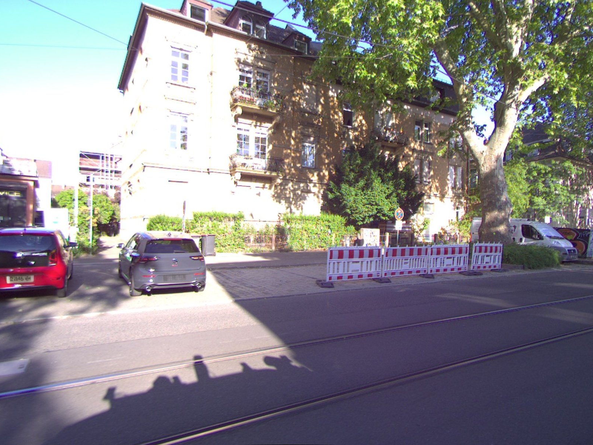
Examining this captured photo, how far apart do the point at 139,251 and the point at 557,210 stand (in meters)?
51.1

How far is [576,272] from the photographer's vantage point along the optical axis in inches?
579

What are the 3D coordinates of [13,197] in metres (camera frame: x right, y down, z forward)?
(-20.56, -1.79, 26.22)

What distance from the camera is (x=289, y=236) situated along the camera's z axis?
21232 mm

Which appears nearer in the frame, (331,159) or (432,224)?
(331,159)

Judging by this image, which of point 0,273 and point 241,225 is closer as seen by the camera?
point 0,273

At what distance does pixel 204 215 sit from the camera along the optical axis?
61.2ft

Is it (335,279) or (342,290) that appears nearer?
(342,290)

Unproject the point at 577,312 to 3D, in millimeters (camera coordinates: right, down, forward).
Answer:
(5377, 1647, 7038)

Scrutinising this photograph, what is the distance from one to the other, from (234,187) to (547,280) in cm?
1667

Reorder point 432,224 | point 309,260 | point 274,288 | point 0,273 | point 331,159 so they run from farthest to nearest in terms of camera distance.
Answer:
1. point 432,224
2. point 331,159
3. point 309,260
4. point 274,288
5. point 0,273

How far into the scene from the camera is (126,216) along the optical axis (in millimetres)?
27066

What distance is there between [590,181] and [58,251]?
6210 cm

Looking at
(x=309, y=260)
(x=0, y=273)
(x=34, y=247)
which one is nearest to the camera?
(x=0, y=273)

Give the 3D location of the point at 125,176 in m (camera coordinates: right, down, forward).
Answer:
(-13.28, -3.44, 28.14)

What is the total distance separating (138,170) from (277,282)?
1565 centimetres

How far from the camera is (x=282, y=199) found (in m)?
24.7

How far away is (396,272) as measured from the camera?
40.0 feet

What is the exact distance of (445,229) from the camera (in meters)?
32.3

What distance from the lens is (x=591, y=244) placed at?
20.6m

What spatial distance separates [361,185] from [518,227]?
9115mm

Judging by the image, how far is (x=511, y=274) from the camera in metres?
13.8

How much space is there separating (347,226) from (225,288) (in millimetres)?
15162
